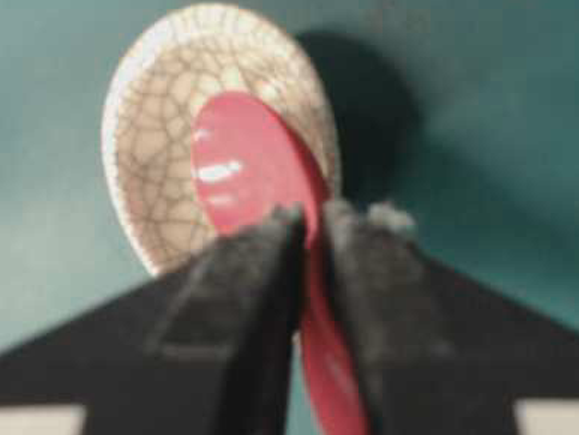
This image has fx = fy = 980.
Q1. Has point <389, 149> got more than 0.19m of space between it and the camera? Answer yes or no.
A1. Yes.

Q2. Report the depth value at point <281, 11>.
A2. Approximately 0.268m.

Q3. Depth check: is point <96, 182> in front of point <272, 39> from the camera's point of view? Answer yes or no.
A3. No.

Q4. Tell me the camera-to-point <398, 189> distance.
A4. Approximately 0.251m.

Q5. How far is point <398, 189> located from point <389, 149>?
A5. Approximately 0.011m.

